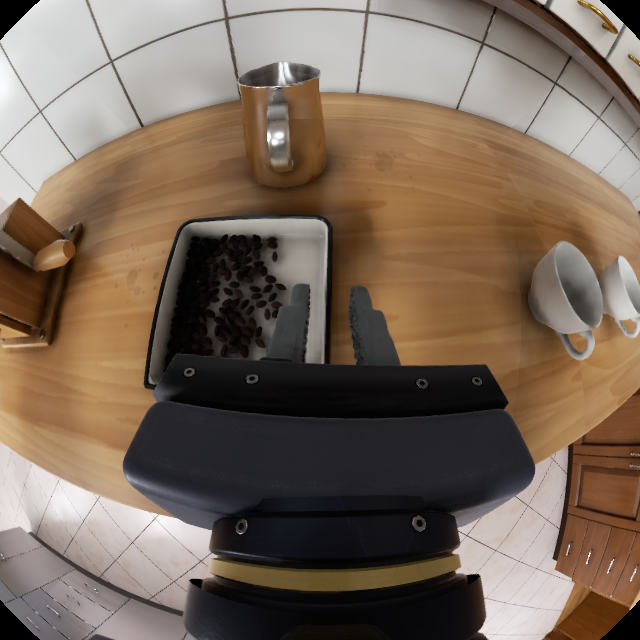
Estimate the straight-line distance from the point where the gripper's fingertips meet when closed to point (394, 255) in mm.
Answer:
88

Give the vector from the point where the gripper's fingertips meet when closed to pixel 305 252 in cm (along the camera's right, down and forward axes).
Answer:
(-1.8, -4.3, 4.5)

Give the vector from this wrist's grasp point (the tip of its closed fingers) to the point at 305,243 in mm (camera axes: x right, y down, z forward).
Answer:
(-19, -51, 48)

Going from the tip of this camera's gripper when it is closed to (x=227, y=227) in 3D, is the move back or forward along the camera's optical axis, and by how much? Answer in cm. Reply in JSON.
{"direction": "forward", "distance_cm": 3.7}

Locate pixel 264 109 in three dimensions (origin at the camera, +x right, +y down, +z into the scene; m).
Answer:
(-0.044, -0.168, 0.153)

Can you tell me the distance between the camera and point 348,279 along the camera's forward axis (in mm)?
205

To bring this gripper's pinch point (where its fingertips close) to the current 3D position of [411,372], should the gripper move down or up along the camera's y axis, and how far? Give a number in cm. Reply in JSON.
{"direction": "down", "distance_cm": 3.0}

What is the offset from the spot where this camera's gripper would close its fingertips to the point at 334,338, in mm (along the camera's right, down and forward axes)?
(5, 27, 28)

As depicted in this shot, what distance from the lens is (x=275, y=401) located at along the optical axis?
2.55 inches

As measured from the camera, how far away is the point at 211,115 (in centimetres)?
29.1

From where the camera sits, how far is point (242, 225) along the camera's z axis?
19.9 centimetres

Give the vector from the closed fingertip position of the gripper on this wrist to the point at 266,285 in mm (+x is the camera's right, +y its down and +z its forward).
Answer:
(-47, -13, 30)

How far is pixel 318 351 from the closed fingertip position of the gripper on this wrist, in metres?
0.042

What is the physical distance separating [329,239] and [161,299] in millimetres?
137

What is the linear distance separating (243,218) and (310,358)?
12.4cm

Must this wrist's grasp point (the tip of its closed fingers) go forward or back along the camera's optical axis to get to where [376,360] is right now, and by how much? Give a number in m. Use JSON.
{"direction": "back", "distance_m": 0.065}

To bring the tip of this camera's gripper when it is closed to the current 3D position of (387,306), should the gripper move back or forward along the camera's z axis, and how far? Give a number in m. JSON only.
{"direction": "forward", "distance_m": 0.036}

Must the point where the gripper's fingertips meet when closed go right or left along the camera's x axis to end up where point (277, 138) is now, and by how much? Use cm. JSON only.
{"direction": "left", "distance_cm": 3.6}

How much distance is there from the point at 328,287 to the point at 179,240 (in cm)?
13.4

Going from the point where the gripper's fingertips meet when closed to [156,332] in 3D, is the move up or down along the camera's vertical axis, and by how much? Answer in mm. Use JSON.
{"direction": "down", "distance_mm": 23}
